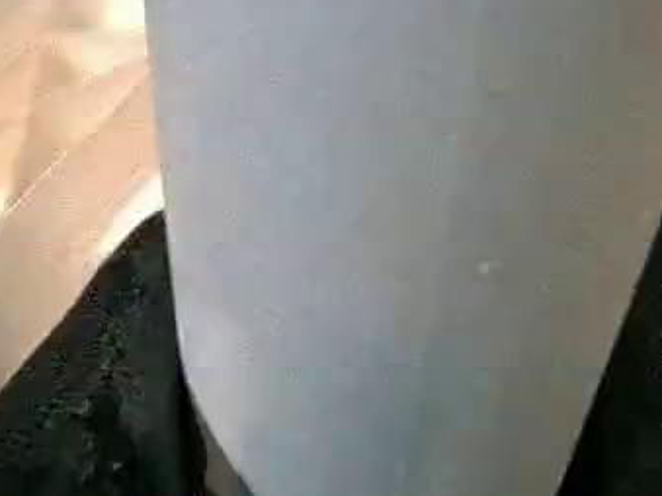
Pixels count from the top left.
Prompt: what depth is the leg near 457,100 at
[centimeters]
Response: 4.9 centimeters.

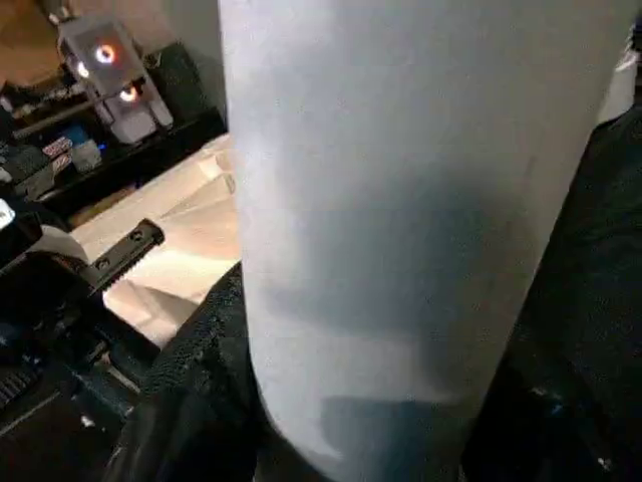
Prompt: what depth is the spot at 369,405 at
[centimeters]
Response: 6.3 centimeters.

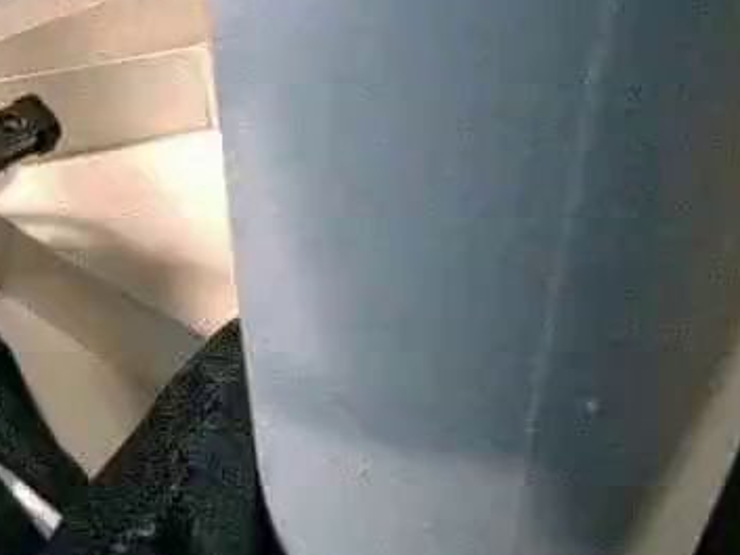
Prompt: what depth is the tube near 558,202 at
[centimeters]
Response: 4.8 centimeters.

